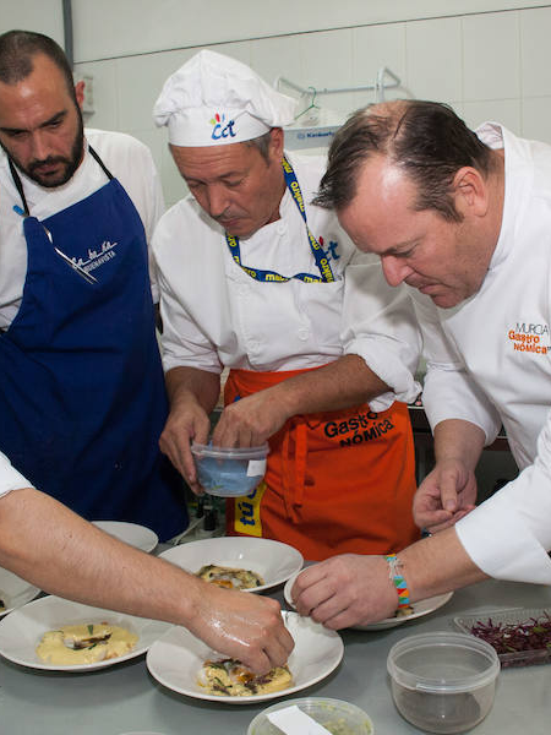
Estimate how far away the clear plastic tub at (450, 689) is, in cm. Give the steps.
Endpoints: (386, 668), (500, 668)
True size ≈ 15.5 cm
Size in the image = 500 − 386 = 114 px
Focal length ≈ 820 px
Depth = focal length × true size / size in the image = 820 × 15.5 / 114 = 111.5 cm
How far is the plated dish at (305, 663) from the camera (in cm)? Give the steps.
Endpoints: (149, 673), (343, 646)
True size ≈ 31.6 cm
Size in the image = √((343 − 149)² + (673 − 646)²) = 196 px
Depth = focal length × true size / size in the image = 820 × 31.6 / 196 = 132.2 cm
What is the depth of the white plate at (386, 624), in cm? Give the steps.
Endpoints: (283, 588), (440, 609)
True size ≈ 27.0 cm
Size in the image = √((440 − 283)² + (609 − 588)²) = 158 px
Depth = focal length × true size / size in the image = 820 × 27.0 / 158 = 140.1 cm
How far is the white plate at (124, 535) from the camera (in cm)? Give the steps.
Endpoints: (95, 521), (156, 549)
True size ≈ 14.7 cm
Size in the image = √((156 − 95)² + (549 − 521)²) = 67 px
Depth = focal length × true size / size in the image = 820 × 14.7 / 67 = 179.9 cm
